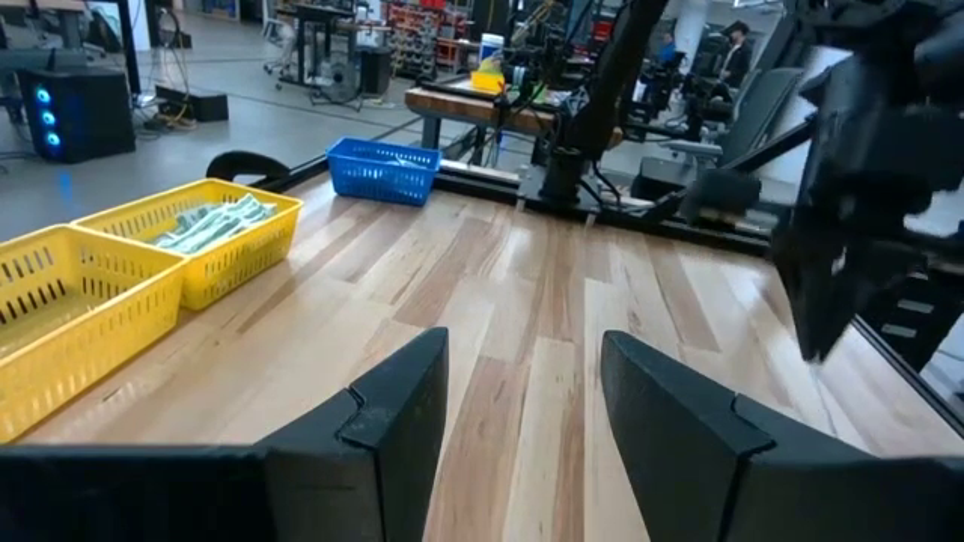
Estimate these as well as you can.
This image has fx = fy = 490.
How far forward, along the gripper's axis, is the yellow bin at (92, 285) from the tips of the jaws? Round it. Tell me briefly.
Looks like 24 cm.
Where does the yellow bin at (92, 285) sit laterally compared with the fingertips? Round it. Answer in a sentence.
It comes to 31 cm left.
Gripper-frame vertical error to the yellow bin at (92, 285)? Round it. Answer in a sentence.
Go 8 cm down.
